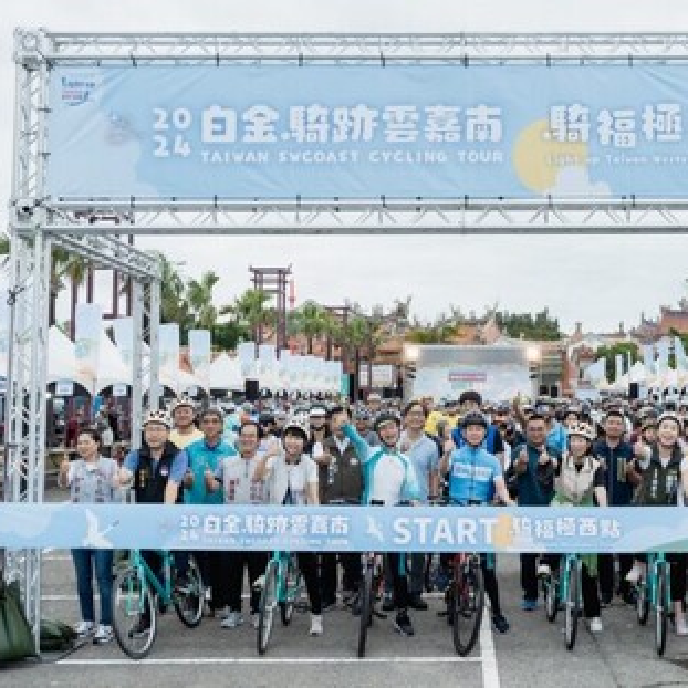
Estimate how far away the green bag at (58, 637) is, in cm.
754.7
